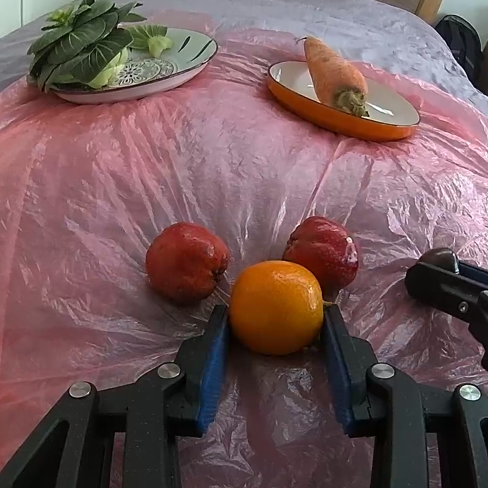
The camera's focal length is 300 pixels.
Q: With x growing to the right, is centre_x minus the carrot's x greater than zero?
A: no
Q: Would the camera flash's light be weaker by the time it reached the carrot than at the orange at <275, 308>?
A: yes
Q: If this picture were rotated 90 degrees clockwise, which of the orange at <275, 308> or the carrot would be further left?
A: the orange
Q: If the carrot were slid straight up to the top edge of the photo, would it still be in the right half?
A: yes
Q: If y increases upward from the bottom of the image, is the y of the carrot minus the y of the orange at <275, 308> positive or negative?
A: positive
